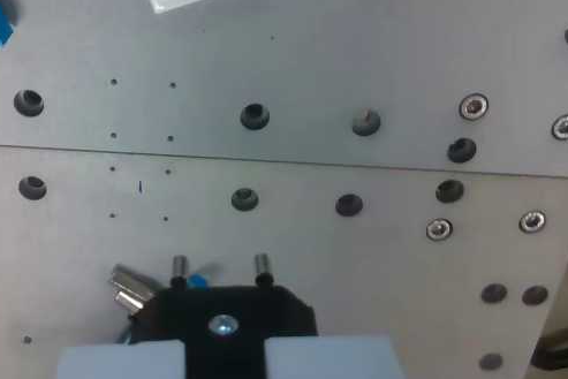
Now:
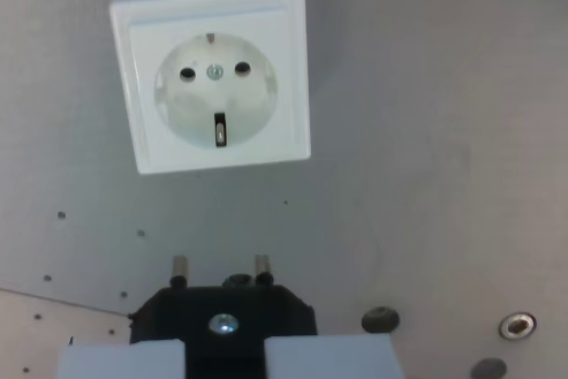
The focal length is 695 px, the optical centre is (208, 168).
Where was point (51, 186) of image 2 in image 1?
[102, 59]
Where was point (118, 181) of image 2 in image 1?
[148, 46]
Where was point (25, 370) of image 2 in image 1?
[111, 215]
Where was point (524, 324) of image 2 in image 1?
[479, 104]
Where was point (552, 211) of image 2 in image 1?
[472, 3]
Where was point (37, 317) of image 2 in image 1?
[112, 169]
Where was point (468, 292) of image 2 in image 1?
[426, 85]
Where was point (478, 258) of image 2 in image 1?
[426, 55]
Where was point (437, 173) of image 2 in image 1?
out of view
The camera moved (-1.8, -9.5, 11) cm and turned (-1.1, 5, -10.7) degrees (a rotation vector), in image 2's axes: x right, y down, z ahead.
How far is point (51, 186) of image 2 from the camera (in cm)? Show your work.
Same point in image 1: (102, 59)
Lens distortion: small
With the camera's turn undone = (102, 59) rotated by (1.1, -5, 10.7) degrees = (63, 20)
Disparity in y = 20 - 186 = -166 px
Pixels from centre = 20 - 168 = -148 px
Depth = (focal length * move down - pixels from centre * move ahead) / disparity = (695 * (-9.5) - (-148) * 11) / (-166) = (-6602.5 - (-1628)) / (-166) = -4974.5 / (-166) = 30.0 cm
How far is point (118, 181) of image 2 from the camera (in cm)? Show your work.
Same point in image 1: (148, 46)
Lens distortion: small
With the camera's turn undone = (148, 46) rotated by (1.1, -5, 10.7) degrees = (112, 16)
Disparity in y = 16 - 181 = -165 px
Pixels from centre = 16 - 168 = -152 px
Depth = (focal length * move down - pixels from centre * move ahead) / disparity = (695 * (-9.5) - (-152) * 11) / (-165) = (-6602.5 - (-1672)) / (-165) = -4930.5 / (-165) = 29.9 cm
